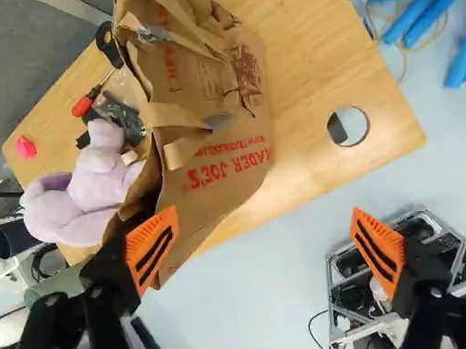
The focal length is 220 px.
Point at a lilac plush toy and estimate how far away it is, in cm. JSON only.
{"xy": [69, 208], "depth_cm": 46.1}
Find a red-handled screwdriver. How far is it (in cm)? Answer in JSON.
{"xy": [83, 104], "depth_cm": 54.4}
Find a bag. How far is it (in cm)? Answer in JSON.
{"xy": [196, 63], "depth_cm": 30.2}
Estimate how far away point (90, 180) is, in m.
0.459
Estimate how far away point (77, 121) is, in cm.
58.4
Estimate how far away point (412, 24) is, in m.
0.923
